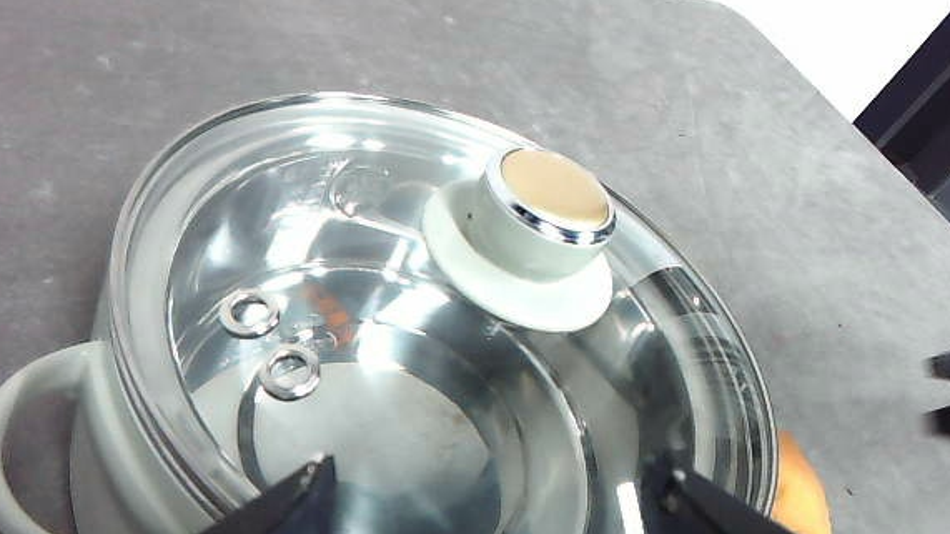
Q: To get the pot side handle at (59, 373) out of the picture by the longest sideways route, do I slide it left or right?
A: right
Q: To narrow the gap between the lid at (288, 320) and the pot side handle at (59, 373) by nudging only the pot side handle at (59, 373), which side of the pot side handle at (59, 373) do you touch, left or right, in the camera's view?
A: left
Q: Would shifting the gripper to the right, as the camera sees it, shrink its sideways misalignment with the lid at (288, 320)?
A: no
